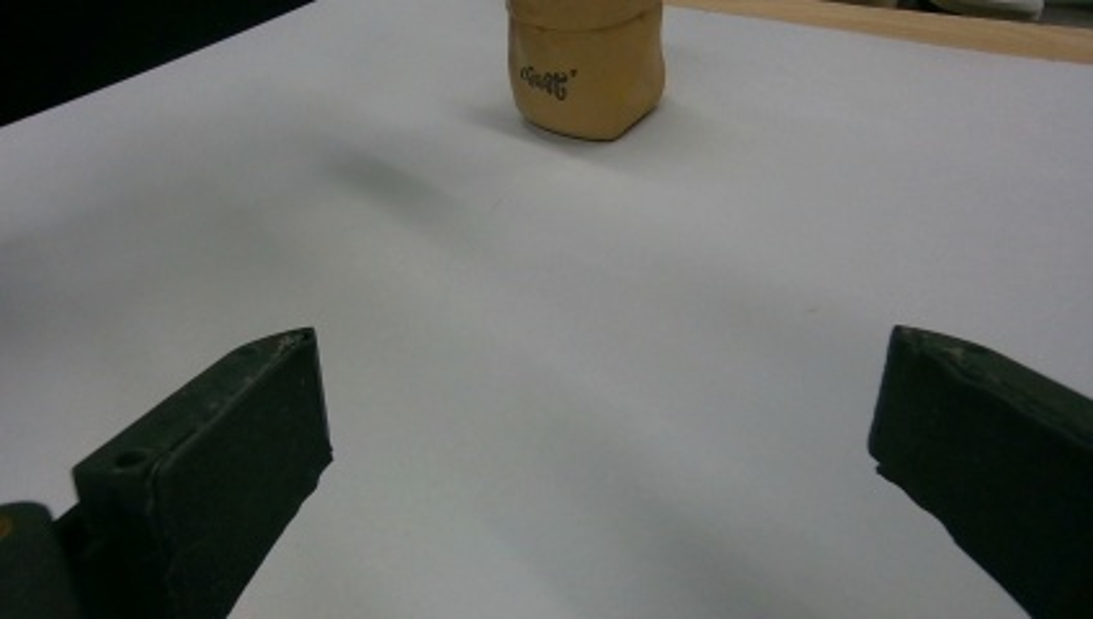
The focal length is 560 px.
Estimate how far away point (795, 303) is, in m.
0.20
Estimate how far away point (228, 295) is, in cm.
25.7
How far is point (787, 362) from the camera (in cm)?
18.3
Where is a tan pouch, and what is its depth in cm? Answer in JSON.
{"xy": [586, 58], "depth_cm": 26.5}
